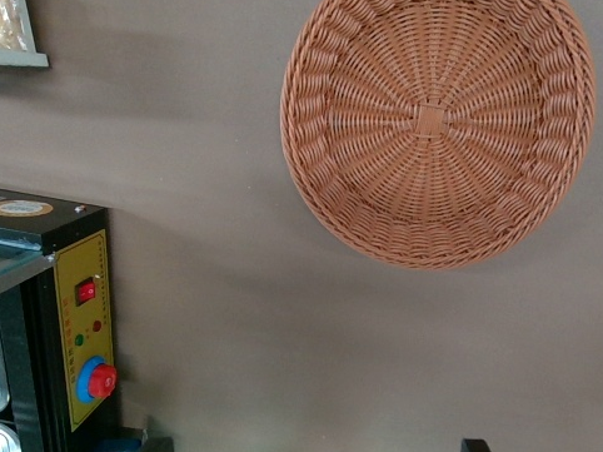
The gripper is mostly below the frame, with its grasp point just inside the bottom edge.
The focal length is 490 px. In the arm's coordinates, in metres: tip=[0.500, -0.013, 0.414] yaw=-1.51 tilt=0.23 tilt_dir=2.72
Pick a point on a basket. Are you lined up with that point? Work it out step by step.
Basket: at (438, 115)
Where the gripper would land: (382, 207)
Gap right in the picture ~ 0.056 m
Gap up in the picture ~ 0.096 m
Picture right, in the arm's axes = (cos(yaw), sin(yaw)) = (cos(-1.51), sin(-1.51)) = (0.061, -0.998)
Picture up, in the arm's axes = (-sin(yaw), cos(yaw)) = (0.998, 0.061)
Move = gap right * picture right + gap up * picture up = 0.056 * (0.061, -0.998) + 0.096 * (0.998, 0.061) = (0.099, -0.050) m
Goal = tip + move = (0.500, -0.013) + (0.099, -0.050) = (0.599, -0.063) m
Length of the move = sqrt(0.099**2 + (-0.050)**2) = 0.111 m
Lined up (within 0.02 m)? 0.111 >= 0.02, so no
